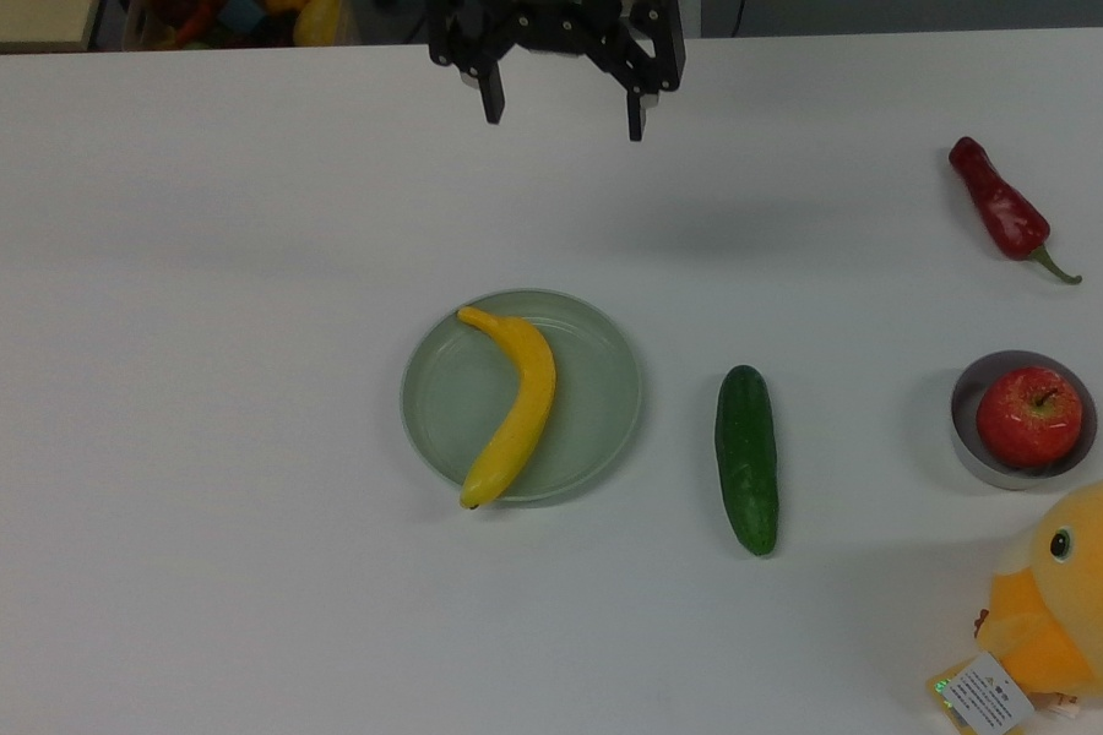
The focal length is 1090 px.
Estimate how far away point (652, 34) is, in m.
0.622
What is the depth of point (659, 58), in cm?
63.4
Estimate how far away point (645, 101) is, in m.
0.670
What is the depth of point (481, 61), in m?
0.655
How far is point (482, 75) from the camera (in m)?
0.670
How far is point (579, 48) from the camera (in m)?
0.638
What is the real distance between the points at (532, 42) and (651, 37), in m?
0.073
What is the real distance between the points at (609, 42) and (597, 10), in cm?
3.8
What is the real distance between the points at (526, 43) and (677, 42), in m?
0.088
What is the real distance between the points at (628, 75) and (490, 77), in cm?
9.1
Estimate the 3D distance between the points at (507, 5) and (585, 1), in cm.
4.6
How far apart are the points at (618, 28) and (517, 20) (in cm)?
6.2
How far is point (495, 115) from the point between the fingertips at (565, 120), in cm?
4.4
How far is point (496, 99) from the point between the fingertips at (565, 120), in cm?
4.5
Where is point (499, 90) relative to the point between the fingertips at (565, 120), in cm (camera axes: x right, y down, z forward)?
-4.2, -1.8, -0.4
